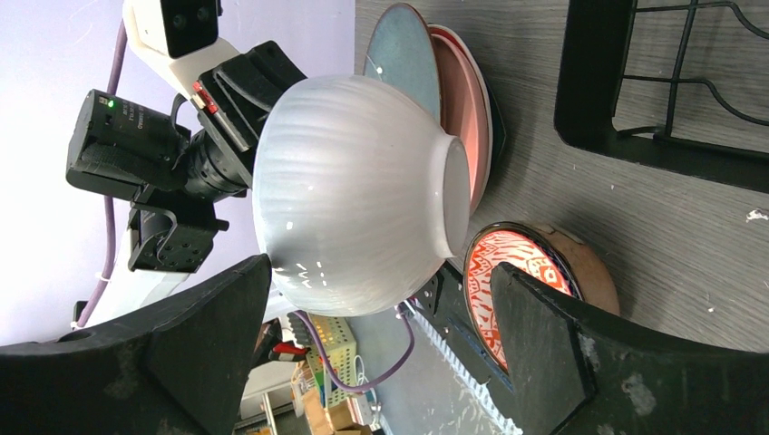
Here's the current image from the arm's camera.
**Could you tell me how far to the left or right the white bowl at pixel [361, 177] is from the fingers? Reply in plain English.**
0.6 centimetres left, approximately.

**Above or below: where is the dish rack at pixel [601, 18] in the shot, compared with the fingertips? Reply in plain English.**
The dish rack at pixel [601, 18] appears above the fingertips in the shot.

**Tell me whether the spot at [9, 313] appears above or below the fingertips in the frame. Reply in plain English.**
In the frame, the spot at [9, 313] is below the fingertips.

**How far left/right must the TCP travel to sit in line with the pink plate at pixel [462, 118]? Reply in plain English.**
It comes to 6.8 centimetres right.

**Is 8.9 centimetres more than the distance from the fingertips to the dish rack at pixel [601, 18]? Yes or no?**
No

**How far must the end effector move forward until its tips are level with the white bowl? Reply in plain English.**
1.9 centimetres ahead.

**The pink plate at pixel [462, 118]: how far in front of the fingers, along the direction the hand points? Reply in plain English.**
20.0 centimetres along the approach axis.

